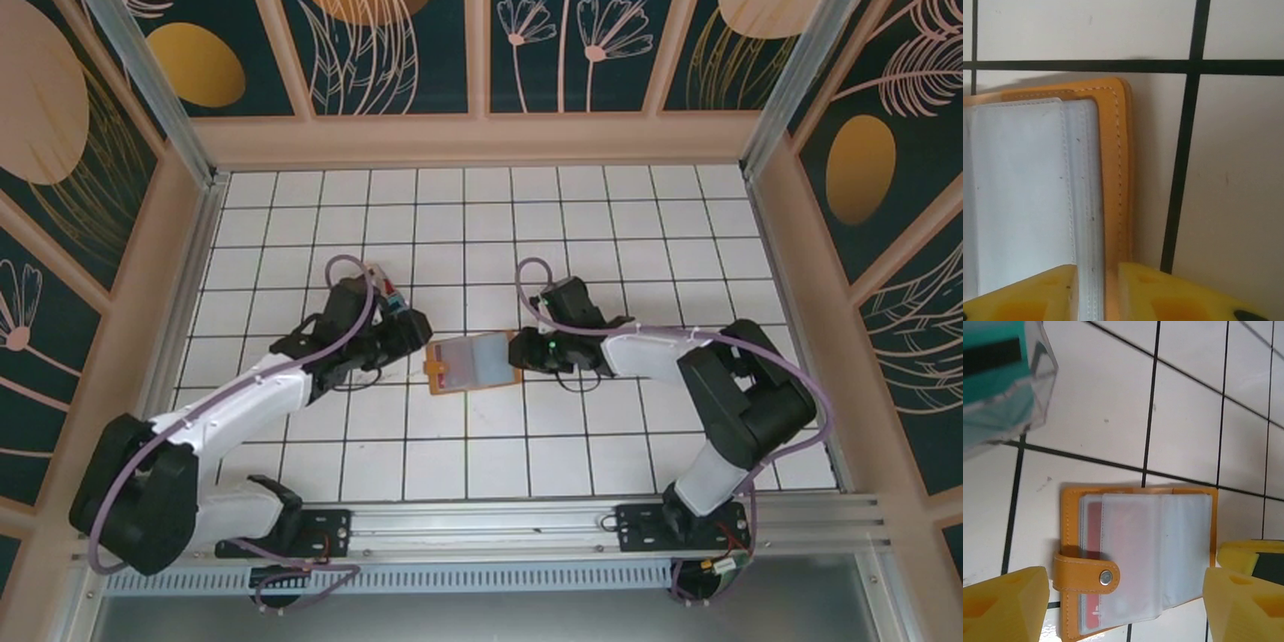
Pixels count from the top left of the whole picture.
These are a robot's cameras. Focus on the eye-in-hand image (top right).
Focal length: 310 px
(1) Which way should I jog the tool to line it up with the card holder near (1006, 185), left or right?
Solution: left
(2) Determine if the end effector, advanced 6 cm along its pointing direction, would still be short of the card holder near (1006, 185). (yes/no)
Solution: No.
